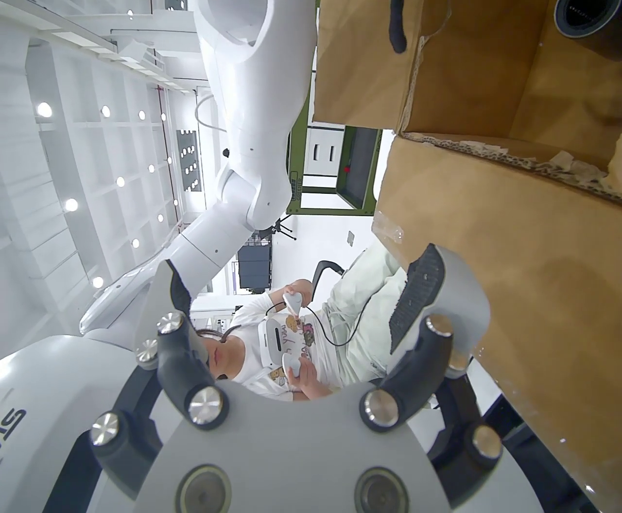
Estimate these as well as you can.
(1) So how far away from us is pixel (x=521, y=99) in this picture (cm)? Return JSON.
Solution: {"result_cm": 24.5}
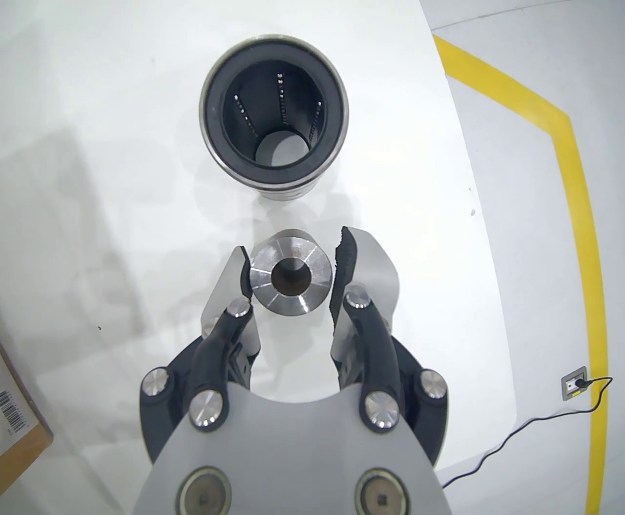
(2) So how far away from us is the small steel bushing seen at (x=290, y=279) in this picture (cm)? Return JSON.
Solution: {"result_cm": 10.4}
